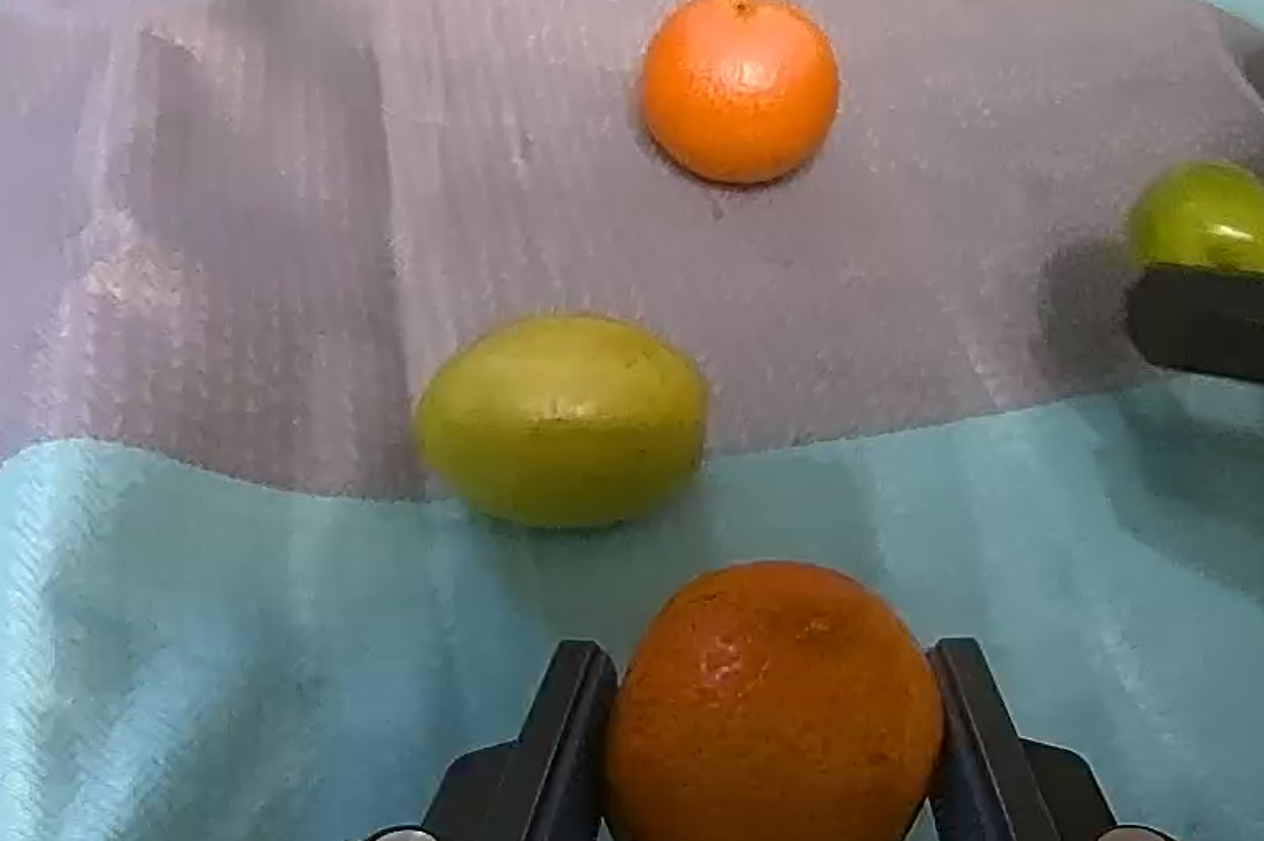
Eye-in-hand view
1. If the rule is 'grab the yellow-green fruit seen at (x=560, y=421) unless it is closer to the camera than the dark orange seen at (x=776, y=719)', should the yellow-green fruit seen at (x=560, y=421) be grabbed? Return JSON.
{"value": "yes"}
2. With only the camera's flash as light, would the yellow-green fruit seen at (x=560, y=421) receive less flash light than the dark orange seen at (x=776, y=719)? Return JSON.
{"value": "yes"}
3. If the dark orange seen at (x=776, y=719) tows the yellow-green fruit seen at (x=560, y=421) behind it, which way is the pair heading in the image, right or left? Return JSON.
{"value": "right"}
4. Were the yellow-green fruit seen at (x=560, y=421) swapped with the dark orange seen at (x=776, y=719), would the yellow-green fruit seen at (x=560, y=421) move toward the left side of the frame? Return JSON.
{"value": "no"}
